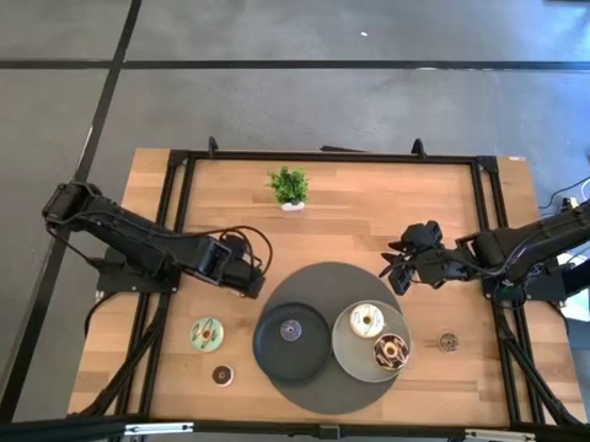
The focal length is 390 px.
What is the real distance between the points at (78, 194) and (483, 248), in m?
0.739
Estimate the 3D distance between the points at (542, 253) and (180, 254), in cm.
75.4
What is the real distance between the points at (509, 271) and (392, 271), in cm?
32.0
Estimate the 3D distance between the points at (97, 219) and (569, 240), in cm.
89.8
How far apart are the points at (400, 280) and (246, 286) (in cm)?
30.5
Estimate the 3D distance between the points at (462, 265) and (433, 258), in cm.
6.2
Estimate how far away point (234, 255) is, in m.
0.871
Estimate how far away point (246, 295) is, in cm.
87.9
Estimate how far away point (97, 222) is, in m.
0.665
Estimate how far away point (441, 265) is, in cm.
68.7
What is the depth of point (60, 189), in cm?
69.8
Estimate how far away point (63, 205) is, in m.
0.687
